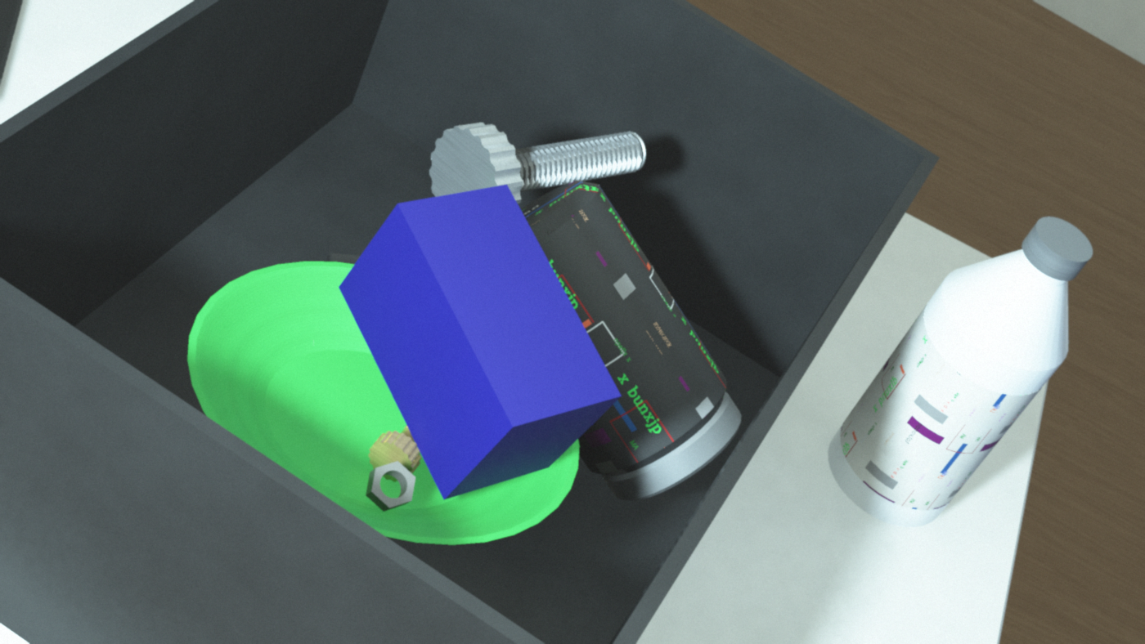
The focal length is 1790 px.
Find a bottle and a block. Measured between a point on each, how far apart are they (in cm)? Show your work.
Bottle: pixel (959, 378), depth ~ 87.1 cm
Block: pixel (476, 339), depth ~ 66.0 cm
Gap across the image ~ 22.5 cm
Depth gap = 87.1 - 66.0 = 21.1 cm
Total distance = sqrt(gap across the image**2 + depth gap**2) = sqrt(22.5**2 + 21.1**2) = 30.8 cm
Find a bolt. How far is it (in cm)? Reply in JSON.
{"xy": [527, 167], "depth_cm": 80.9}
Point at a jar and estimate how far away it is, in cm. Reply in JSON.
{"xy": [635, 349], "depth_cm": 80.2}
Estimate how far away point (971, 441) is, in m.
0.895
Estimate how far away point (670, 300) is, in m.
0.825
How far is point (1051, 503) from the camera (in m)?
2.300
